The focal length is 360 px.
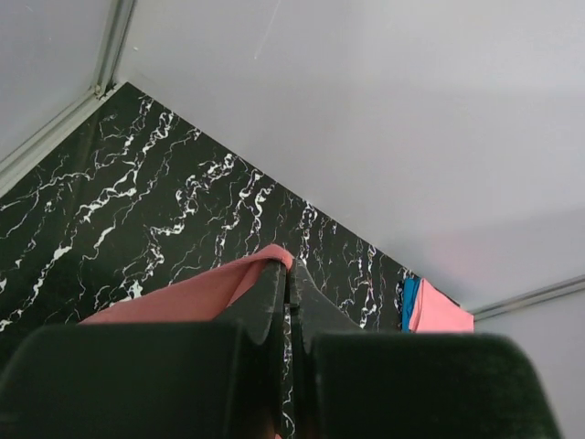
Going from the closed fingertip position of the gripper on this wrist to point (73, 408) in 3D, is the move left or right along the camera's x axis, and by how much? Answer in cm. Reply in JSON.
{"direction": "left", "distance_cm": 1.7}

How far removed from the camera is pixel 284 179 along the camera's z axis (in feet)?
2.888

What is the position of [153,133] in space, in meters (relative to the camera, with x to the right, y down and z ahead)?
(-0.293, -0.187, 0.740)

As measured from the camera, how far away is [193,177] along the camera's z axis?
2.448 feet

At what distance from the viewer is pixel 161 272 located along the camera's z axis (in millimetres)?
613

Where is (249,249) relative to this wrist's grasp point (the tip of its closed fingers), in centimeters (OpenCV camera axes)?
(-8.9, 3.5, 59.5)

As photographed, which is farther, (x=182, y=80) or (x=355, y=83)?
(x=182, y=80)

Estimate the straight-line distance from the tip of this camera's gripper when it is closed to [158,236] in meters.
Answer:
0.548

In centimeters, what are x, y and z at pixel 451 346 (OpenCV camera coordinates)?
(1.5, 1.2, 3.4)

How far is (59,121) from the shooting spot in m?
0.642

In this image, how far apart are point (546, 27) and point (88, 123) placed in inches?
30.99

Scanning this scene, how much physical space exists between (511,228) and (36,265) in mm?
949

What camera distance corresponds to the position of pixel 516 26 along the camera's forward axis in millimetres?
540

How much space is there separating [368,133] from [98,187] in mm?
524

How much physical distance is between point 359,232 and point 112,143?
0.624 meters

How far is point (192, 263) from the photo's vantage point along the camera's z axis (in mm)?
654

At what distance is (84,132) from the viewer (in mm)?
652

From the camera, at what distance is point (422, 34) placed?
0.575 meters

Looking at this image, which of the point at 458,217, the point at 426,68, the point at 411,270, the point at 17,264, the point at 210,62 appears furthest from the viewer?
the point at 411,270

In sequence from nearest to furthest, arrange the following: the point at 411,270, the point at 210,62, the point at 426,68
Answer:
the point at 426,68, the point at 210,62, the point at 411,270

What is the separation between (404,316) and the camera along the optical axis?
0.917 meters

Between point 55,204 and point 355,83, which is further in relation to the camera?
point 355,83

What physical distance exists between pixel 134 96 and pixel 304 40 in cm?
38.7

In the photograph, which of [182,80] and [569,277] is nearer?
[182,80]

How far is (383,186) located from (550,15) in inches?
16.33

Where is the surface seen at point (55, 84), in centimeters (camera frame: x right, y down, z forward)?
(-40.4, -23.4, 59.7)

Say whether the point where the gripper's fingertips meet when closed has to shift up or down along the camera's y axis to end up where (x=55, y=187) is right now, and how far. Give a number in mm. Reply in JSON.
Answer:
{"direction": "up", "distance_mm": 76}
